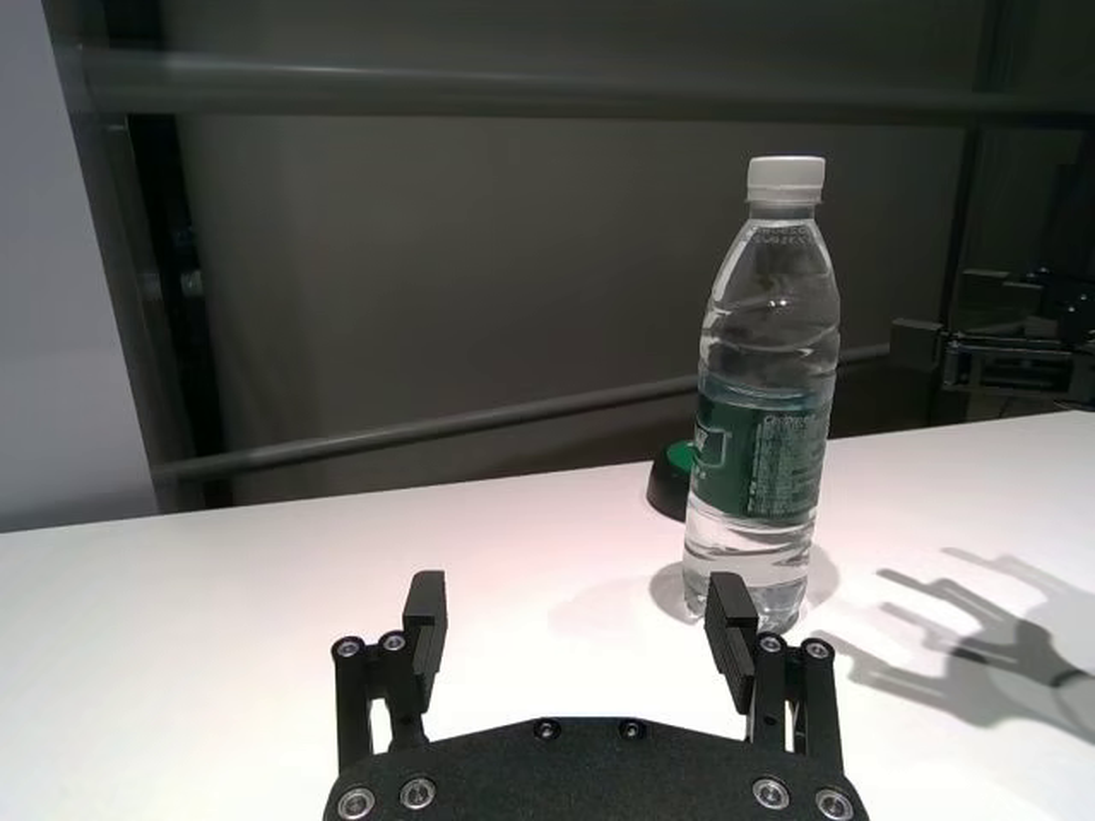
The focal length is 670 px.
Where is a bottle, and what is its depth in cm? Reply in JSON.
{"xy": [763, 402], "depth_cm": 28.2}
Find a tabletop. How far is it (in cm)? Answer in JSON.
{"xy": [204, 631], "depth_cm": 33.5}
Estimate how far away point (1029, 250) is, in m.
1.355
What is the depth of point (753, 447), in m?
0.288
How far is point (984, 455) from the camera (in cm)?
53.3
